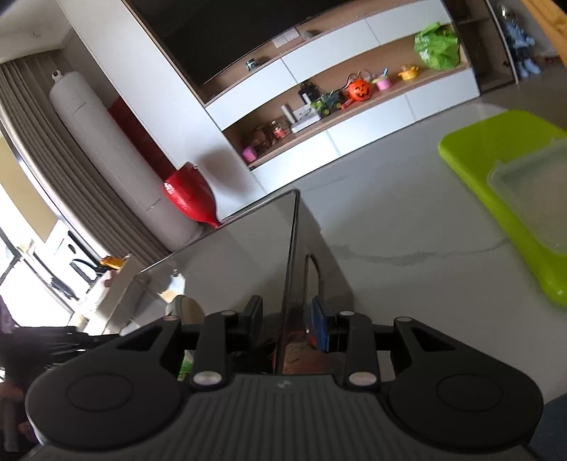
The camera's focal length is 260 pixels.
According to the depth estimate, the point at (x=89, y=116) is 134 cm from the camera.
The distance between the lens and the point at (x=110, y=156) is 150 cm.
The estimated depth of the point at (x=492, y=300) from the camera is 22 cm.
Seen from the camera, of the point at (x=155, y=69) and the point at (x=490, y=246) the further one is the point at (x=155, y=69).
